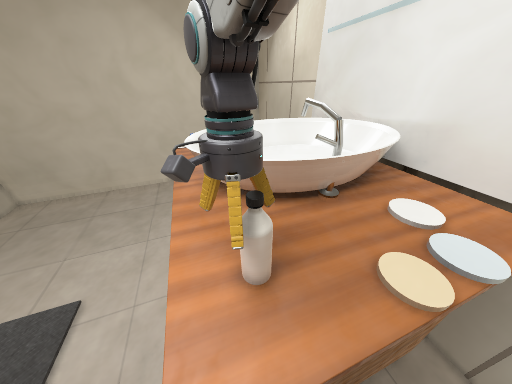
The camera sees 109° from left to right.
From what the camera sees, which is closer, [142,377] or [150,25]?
[142,377]

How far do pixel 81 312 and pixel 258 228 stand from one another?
151.8 centimetres

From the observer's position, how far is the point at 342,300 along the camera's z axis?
0.327 metres

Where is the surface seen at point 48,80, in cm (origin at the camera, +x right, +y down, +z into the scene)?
(-200.5, -107.7, 175.9)

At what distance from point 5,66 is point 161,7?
58.77 inches

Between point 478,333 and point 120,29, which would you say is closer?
point 478,333

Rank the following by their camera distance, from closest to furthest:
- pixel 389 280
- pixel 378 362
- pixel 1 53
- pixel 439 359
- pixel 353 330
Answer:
pixel 353 330 < pixel 389 280 < pixel 378 362 < pixel 439 359 < pixel 1 53

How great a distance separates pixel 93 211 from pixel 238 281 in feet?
7.953

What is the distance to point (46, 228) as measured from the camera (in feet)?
5.867

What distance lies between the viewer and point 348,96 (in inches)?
41.55

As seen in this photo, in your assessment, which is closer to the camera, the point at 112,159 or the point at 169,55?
the point at 169,55

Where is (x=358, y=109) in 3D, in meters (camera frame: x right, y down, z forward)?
(0.569, -0.458, 1.011)

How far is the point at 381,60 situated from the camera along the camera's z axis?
2.791 ft

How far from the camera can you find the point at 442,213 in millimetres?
535

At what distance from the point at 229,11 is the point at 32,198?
333.1 centimetres

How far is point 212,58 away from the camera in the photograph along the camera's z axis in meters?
0.176

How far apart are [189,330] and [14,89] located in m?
2.849

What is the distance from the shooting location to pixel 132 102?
2.056 m

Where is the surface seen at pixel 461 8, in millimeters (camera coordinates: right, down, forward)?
(669, -597, 592)

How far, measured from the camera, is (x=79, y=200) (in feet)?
7.286

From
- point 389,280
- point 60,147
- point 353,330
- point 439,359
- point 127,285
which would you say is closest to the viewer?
point 353,330

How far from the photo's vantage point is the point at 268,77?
6.960 ft

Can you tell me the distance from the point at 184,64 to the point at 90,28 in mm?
821
